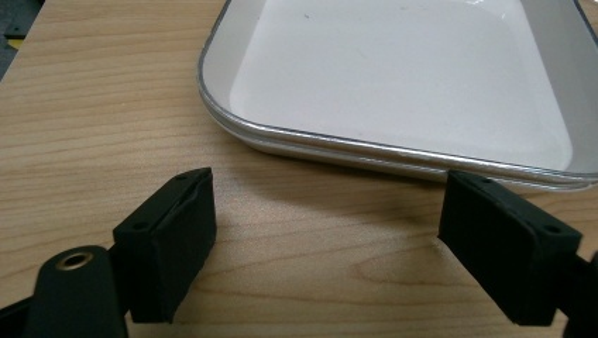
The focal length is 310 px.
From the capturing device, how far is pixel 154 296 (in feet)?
0.207

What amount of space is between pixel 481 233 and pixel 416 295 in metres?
0.035

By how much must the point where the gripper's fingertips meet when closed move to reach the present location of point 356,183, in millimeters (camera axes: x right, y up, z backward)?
(12, 2, -1)

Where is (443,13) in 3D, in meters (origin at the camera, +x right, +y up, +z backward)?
(0.077, 0.084, -0.163)

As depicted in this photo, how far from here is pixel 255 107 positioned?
125mm

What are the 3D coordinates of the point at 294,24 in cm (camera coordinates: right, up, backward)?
(-0.3, 7.2, -15.1)

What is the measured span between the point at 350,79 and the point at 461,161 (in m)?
0.067

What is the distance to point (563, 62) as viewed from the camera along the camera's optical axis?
0.135m

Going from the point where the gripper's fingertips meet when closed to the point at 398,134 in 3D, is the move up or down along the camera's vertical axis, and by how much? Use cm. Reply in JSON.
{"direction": "up", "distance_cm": 2.1}

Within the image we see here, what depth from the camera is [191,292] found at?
0.306ft

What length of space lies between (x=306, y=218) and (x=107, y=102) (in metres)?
0.097

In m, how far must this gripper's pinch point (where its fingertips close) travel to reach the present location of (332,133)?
0.023

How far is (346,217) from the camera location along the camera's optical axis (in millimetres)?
108

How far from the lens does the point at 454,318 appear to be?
0.093 m

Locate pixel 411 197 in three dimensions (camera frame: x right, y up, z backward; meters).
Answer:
(0.041, -0.010, -0.113)

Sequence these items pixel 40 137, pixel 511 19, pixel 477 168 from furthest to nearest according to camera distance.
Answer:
pixel 511 19
pixel 40 137
pixel 477 168

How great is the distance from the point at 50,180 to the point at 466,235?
136 millimetres

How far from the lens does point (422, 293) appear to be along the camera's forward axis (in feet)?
0.315

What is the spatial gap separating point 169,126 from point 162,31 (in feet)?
0.200

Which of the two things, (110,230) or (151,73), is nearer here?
(110,230)

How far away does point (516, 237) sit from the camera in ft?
0.202

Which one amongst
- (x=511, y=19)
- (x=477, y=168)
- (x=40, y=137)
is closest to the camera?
(x=477, y=168)

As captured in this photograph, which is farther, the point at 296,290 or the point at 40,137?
the point at 40,137

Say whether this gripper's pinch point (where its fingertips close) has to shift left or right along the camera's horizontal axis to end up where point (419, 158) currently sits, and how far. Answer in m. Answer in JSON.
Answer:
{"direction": "right", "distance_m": 0.024}

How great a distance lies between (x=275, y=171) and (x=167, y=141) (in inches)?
1.76

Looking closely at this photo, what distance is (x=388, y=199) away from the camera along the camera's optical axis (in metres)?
0.112

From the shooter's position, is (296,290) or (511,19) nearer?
(296,290)
